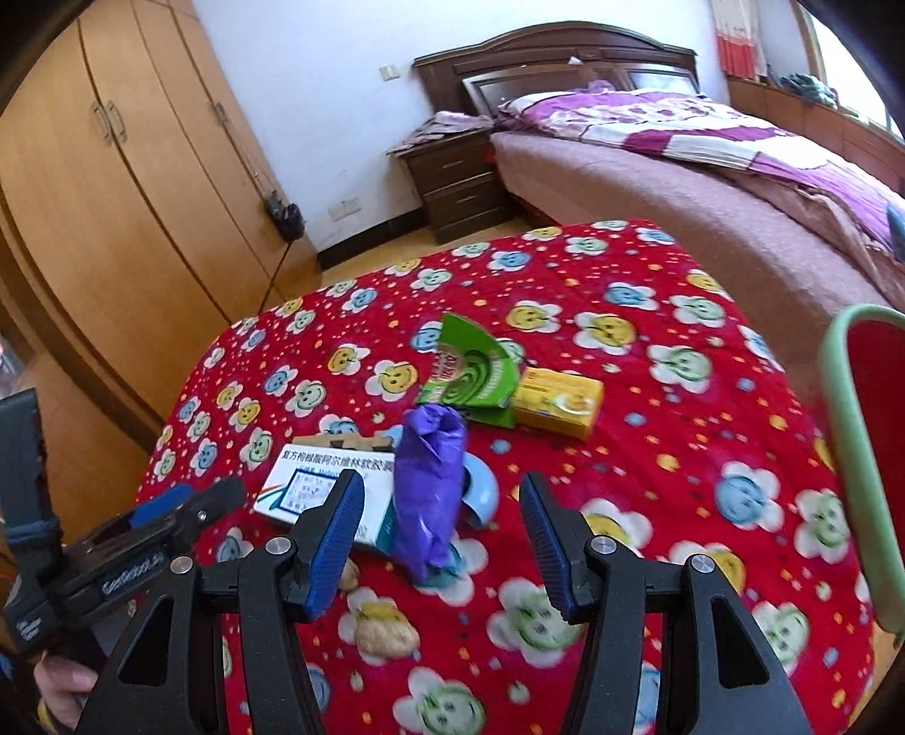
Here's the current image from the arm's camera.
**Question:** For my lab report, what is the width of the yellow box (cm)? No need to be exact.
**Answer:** 3 centimetres

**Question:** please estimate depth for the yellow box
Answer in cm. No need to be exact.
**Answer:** 17 centimetres

